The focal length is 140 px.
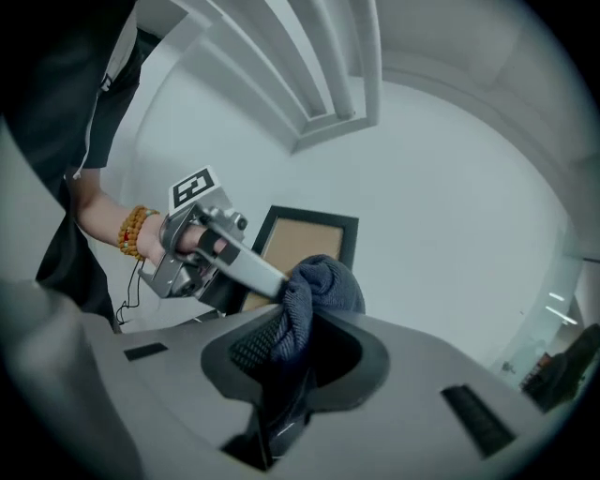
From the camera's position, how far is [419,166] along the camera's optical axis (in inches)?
25.25

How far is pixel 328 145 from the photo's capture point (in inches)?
35.19

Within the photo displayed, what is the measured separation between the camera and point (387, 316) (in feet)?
2.272

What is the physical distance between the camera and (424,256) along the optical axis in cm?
61.9

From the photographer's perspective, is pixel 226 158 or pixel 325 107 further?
pixel 325 107

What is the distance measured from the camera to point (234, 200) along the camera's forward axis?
84.9 cm

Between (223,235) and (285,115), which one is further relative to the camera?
(285,115)

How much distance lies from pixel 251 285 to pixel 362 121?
1193mm

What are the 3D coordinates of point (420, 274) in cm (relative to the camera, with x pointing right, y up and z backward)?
(65.3, -19.8, -61.9)

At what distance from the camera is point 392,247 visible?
704 mm

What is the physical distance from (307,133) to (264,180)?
1.695 ft

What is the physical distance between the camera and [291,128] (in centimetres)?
91.3

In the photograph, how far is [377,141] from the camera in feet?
2.450

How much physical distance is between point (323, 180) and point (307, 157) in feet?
0.818

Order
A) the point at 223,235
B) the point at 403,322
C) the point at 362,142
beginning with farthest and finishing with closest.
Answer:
the point at 362,142 → the point at 403,322 → the point at 223,235

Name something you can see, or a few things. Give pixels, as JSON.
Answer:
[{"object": "bunched dark blue knitted cloth", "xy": [318, 286]}]

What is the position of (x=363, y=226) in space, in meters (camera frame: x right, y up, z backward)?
(0.368, 0.065, -0.778)

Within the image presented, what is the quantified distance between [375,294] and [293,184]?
906 millimetres
